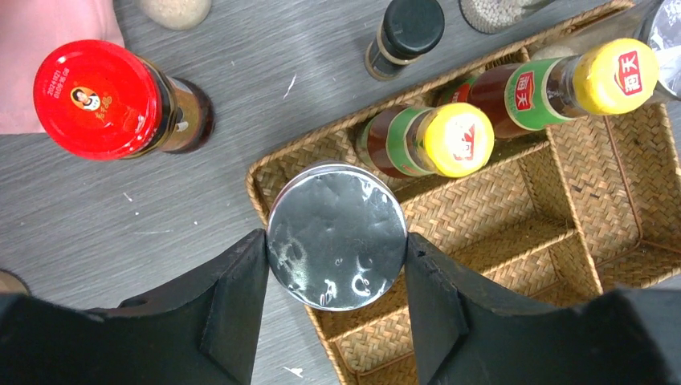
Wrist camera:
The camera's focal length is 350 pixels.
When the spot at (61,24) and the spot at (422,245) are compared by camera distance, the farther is the spot at (61,24).
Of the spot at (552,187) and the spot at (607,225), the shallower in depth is the spot at (552,187).
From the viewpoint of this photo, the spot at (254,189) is twenty-nine centimetres away.
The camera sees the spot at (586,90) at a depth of sixteen centimetres.
